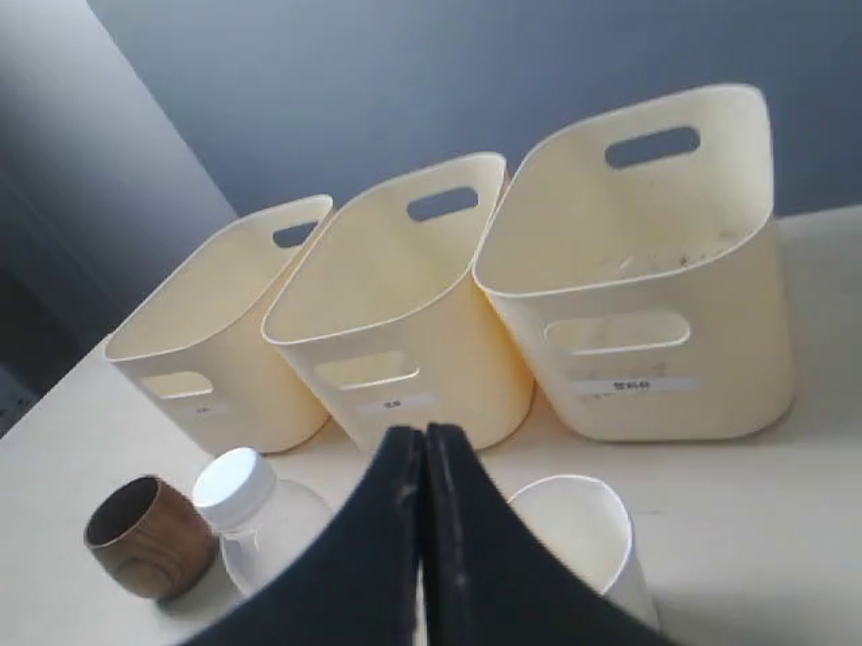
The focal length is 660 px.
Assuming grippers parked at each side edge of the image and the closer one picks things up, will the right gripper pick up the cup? no
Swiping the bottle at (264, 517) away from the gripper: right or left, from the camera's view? left
